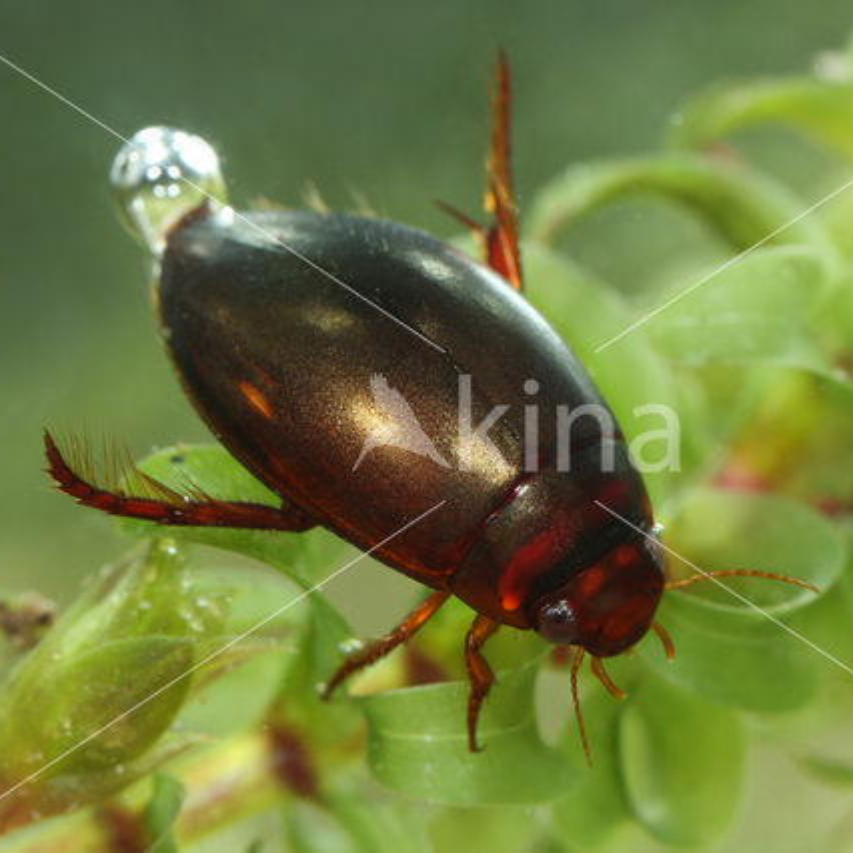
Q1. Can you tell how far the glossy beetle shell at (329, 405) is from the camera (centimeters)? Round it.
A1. 3

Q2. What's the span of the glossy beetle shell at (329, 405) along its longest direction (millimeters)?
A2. 10

